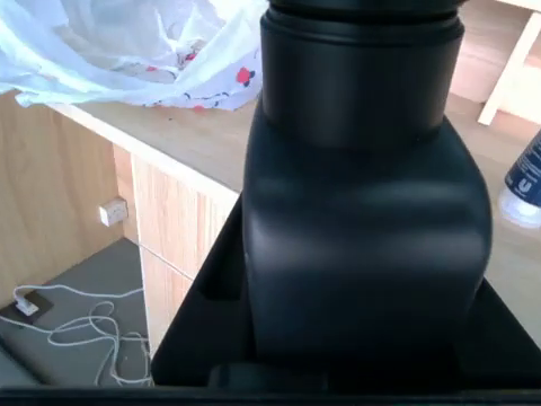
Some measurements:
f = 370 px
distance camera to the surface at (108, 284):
1.295 metres
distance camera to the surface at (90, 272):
1.328 metres
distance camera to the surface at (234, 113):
0.425 metres
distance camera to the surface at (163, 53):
0.510 metres
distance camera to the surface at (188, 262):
0.403 metres
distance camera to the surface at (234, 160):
0.351 metres
